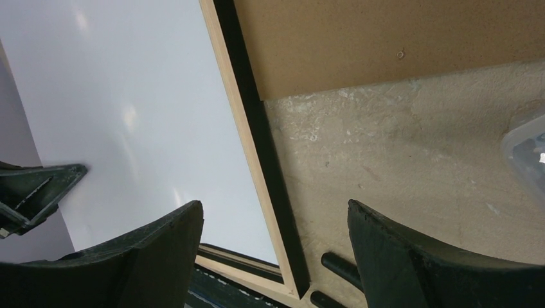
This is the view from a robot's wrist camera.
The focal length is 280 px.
(1) Where does the brown backing board at (324, 45) sit laterally compared with the fingertips in m? Positive means right.
Solution: 0.033
(2) how far is the brown backing board at (324, 45) in front of gripper along the direction its pointing
Report lengths in m.
Solution: 0.101
